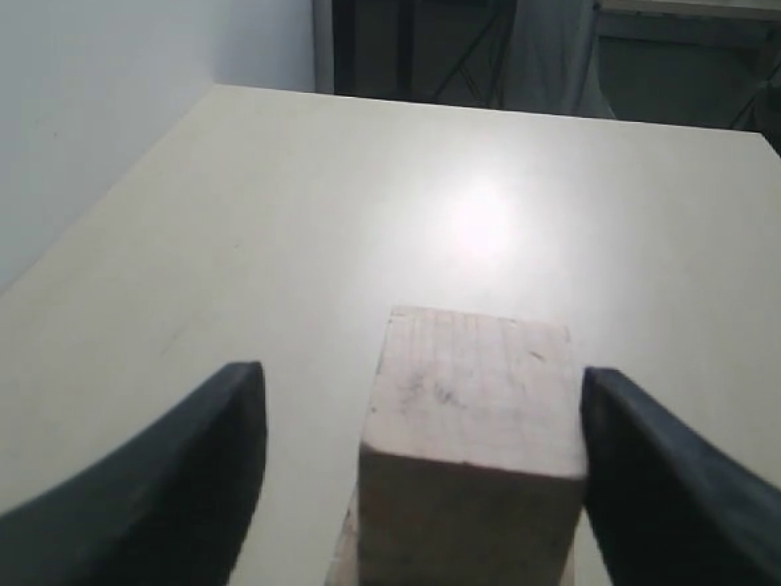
Q1. side-to-side offset of the tiny pale cube from fingertips
In centimeters, please. Digits only. Positive means left.
A1. -0.7

